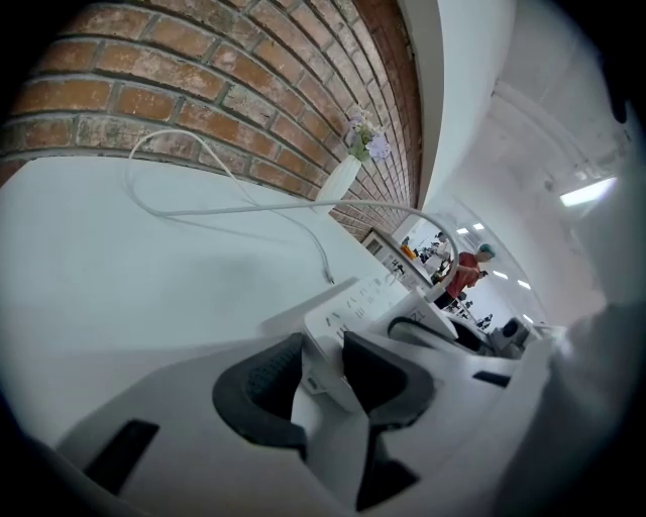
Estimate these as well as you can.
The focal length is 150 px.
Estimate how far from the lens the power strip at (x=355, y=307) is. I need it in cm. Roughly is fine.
14 centimetres

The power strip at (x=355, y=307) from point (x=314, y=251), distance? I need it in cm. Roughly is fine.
16 centimetres

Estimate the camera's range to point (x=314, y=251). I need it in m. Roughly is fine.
0.28 metres

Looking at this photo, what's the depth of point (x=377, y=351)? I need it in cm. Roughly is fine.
7 centimetres

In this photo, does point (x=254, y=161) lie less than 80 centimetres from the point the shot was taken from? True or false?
true

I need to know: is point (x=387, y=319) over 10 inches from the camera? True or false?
false

